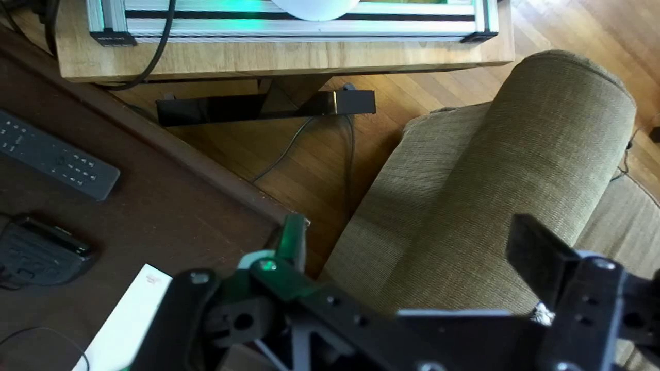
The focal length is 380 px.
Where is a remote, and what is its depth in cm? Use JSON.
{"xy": [56, 157], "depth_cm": 46.8}
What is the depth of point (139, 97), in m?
1.09
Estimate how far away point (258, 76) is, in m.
0.50
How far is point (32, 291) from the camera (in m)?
0.49
